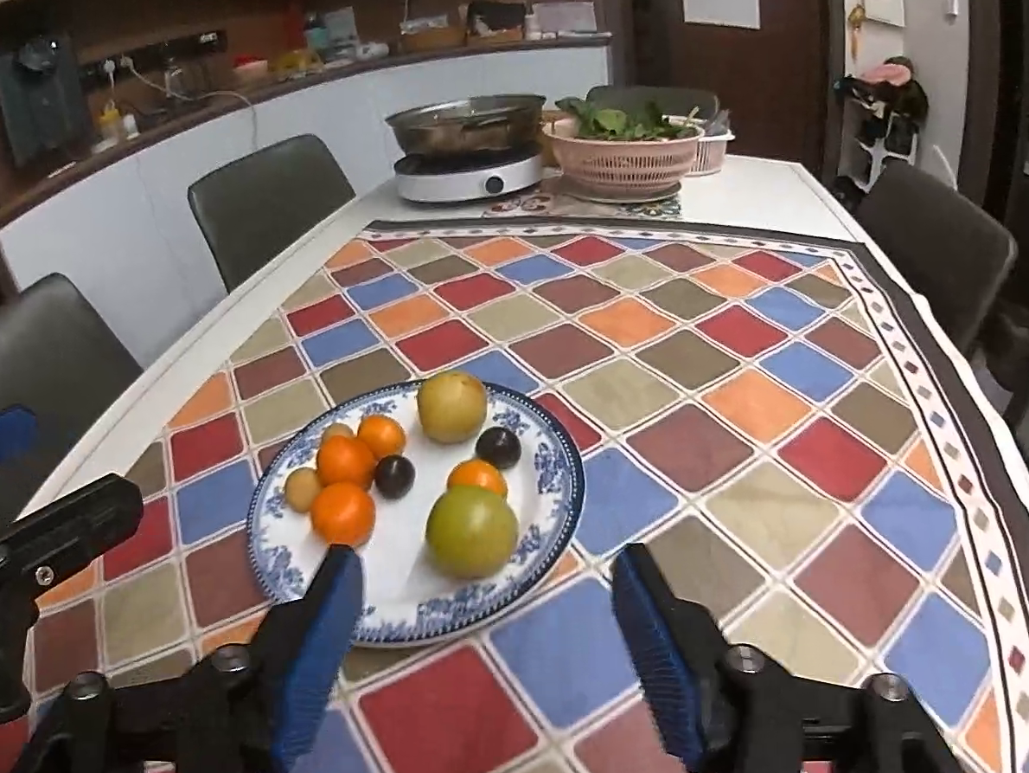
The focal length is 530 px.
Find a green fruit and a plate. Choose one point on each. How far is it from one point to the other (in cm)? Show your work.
Green fruit: pixel (471, 527), depth ≈ 26.3 cm
Plate: pixel (414, 606), depth ≈ 26.9 cm
Difference in the image plane ≈ 5.5 cm
Depth difference = 26.9 − 26.3 = 0.6 cm
Distance = √(difference in the image plane² + depth difference²) = √(5.5² + 0.6²) = 5.5 cm
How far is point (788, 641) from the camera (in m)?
0.23
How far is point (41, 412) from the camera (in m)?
0.64
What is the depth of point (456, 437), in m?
0.36
